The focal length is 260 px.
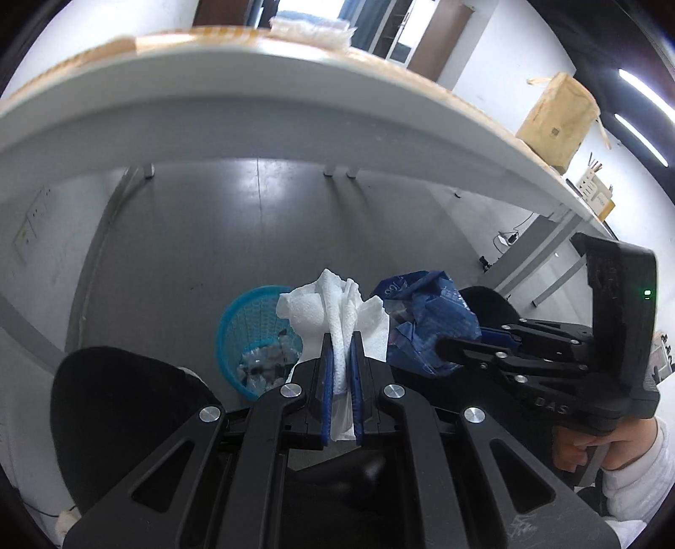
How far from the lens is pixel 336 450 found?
1.983 ft

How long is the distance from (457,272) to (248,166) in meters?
1.251

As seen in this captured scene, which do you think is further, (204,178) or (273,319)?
(204,178)

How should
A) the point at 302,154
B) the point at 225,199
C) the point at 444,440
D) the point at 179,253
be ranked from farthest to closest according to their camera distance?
1. the point at 225,199
2. the point at 179,253
3. the point at 302,154
4. the point at 444,440

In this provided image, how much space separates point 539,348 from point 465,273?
4.013ft

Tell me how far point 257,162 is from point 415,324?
1.407 m

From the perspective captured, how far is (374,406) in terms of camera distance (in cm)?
7.7

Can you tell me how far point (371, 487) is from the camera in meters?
0.253

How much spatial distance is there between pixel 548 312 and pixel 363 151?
1.960 meters

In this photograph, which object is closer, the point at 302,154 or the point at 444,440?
the point at 444,440

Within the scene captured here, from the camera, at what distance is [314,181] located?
133.8cm

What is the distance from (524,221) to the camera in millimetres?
2301

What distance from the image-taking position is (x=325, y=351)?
106 mm

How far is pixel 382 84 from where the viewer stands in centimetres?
10.0

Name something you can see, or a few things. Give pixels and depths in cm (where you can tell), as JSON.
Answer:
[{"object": "turquoise mesh waste basket", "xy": [249, 320]}, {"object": "crumpled white paper towel", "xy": [333, 308], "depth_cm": 12.3}, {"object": "brown paper bag", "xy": [556, 113]}]

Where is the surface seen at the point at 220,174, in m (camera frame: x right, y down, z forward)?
(-0.617, -0.544, 1.150)

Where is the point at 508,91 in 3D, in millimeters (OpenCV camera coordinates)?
(1863, -2094, 1845)

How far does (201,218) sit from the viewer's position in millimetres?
939
